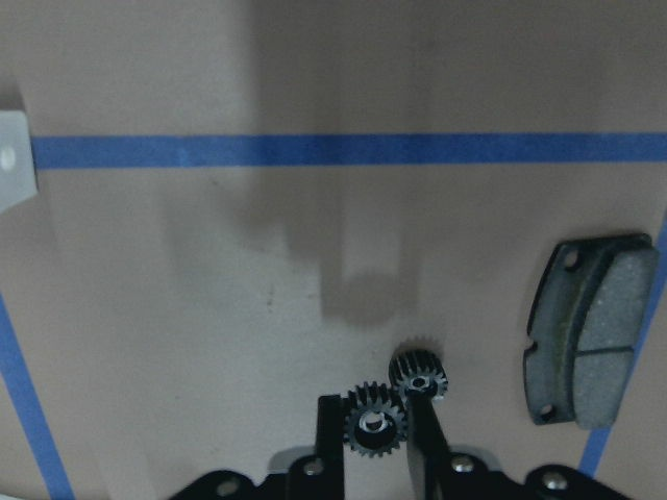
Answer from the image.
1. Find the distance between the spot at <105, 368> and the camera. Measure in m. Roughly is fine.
0.18m
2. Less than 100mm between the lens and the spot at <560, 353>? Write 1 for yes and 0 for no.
0
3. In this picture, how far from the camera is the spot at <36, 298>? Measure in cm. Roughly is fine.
17cm
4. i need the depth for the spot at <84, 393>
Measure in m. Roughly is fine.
0.19m
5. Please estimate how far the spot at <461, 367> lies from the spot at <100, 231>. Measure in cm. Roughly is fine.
14cm
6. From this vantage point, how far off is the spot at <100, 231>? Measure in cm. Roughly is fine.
16cm
